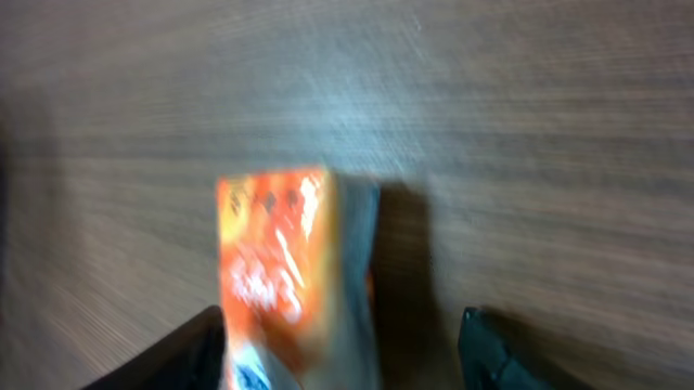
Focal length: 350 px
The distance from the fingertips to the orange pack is 1.5 cm.
